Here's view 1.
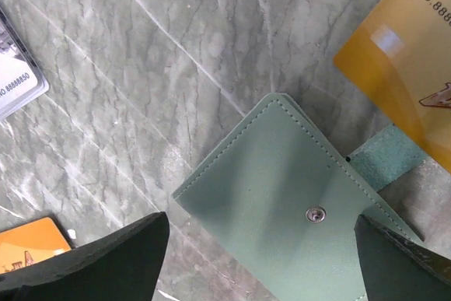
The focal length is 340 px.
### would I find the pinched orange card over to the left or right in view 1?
right

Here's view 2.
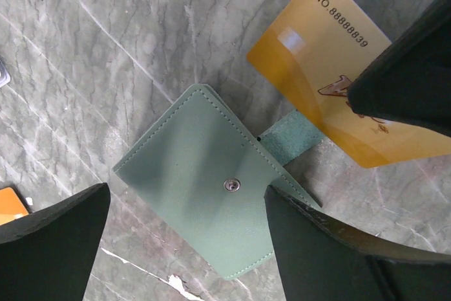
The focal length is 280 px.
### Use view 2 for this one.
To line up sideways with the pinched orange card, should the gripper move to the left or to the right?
right

